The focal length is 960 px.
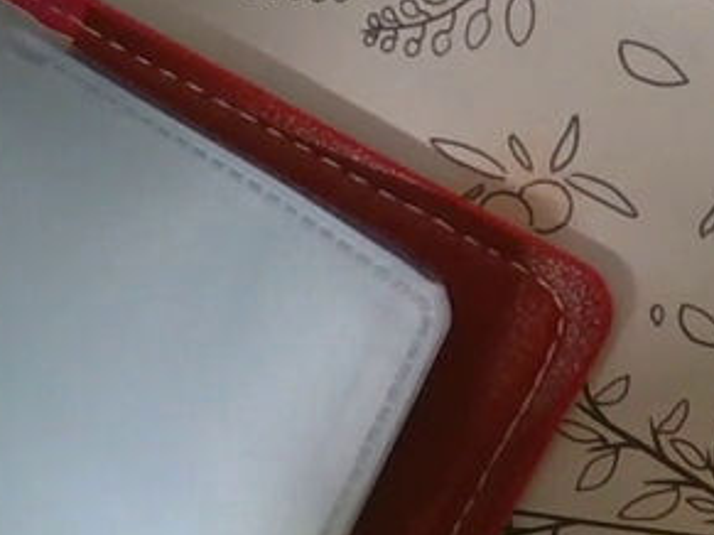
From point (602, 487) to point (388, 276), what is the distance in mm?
29

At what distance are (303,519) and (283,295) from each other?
0.069 feet

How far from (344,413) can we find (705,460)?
0.033 metres

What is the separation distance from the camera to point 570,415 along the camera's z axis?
8.8 centimetres

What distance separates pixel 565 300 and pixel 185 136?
3.8cm

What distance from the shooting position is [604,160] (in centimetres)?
8.4

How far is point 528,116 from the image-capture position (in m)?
0.086

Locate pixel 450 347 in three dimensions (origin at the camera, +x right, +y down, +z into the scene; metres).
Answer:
(0.009, 0.007, 0.089)

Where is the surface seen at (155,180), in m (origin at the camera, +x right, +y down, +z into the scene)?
(-0.018, -0.008, 0.093)

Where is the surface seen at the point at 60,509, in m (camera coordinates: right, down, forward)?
(-0.029, 0.024, 0.101)

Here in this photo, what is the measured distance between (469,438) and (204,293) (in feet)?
0.093

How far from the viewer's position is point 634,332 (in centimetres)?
8.5

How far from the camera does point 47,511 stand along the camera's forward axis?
101mm

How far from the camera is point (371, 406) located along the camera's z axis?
0.284 feet

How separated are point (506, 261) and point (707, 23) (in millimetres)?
27

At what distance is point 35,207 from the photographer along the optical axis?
97mm

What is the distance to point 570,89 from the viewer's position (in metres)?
0.084

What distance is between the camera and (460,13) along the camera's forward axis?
8.7 cm
